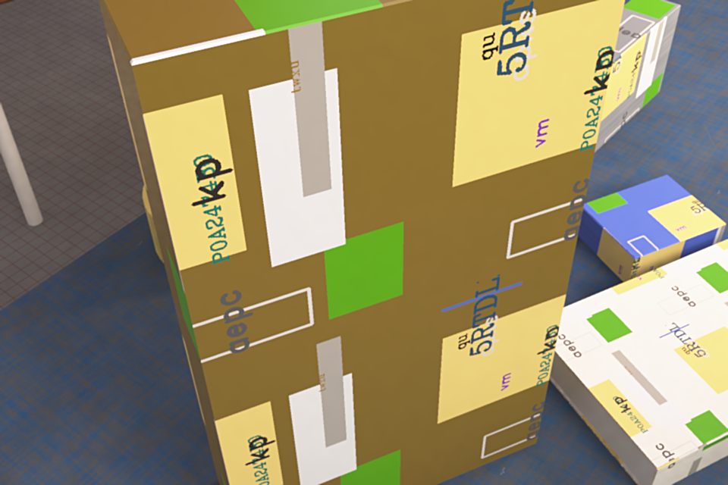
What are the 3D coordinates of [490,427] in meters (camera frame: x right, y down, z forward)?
(0.073, 0.107, 0.498)

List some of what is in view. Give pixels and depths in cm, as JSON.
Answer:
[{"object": "box", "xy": [647, 227], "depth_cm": 63.7}]

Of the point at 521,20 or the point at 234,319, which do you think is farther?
the point at 234,319

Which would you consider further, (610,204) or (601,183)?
(601,183)

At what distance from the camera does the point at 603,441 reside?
0.534 metres

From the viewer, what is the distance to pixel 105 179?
1.712 meters

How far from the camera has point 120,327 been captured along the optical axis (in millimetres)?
614

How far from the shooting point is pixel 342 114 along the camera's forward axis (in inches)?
12.23

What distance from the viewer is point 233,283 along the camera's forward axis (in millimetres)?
341

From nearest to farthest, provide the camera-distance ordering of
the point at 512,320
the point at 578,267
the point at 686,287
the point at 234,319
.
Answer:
1. the point at 234,319
2. the point at 512,320
3. the point at 686,287
4. the point at 578,267

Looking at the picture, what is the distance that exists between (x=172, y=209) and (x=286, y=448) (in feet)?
0.554

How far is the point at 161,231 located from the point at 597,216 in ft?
1.290

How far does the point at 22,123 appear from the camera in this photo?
1.865m

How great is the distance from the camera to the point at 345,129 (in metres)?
0.315

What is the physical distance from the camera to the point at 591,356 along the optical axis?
1.796 ft

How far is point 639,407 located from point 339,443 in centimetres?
19.3

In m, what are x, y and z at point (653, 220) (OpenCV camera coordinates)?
(0.216, -0.017, 0.643)

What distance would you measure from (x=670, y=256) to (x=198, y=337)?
407 millimetres
